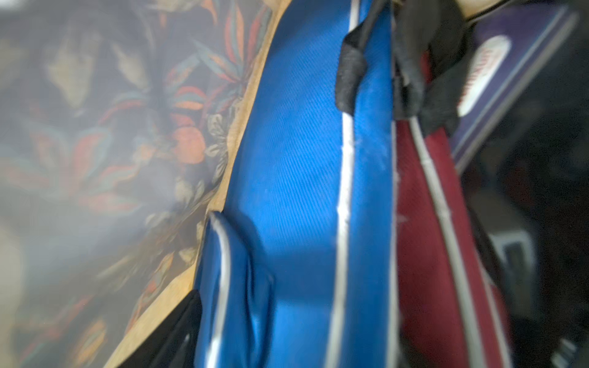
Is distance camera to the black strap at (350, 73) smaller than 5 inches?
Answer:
yes
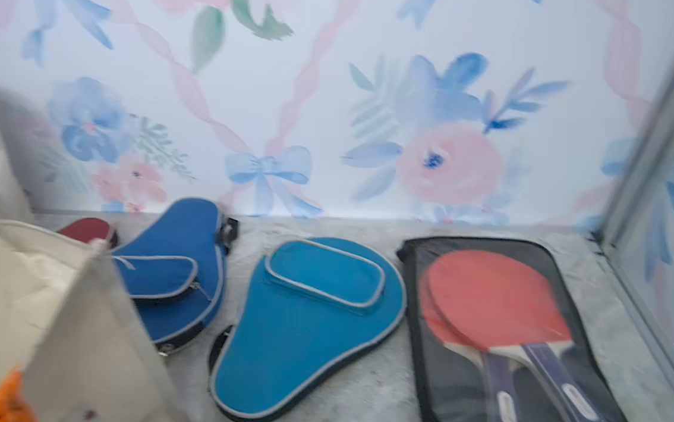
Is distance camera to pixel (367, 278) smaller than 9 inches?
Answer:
no
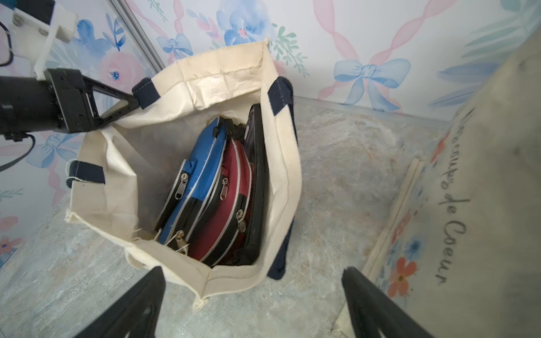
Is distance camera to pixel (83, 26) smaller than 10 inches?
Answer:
no
